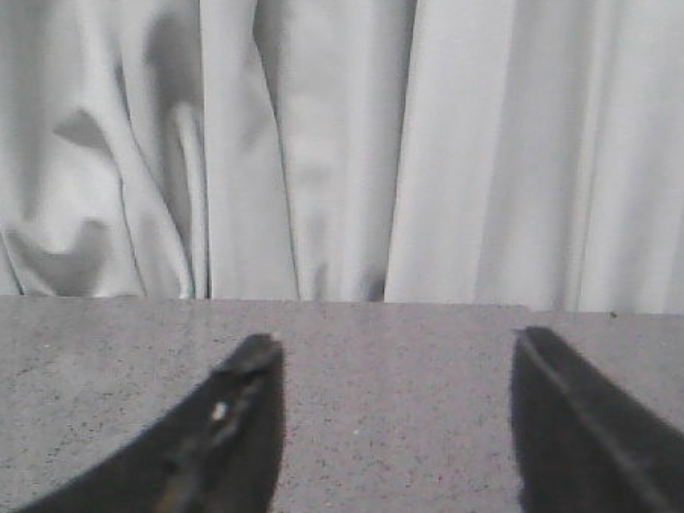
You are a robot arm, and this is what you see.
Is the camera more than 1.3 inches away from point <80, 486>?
yep

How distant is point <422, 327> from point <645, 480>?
Approximately 22.0 inches.

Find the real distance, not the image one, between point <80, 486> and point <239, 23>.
Estimated: 21.8 inches.

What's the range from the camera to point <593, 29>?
I'd say 24.1 inches.

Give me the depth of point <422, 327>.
That's 24.7 inches.

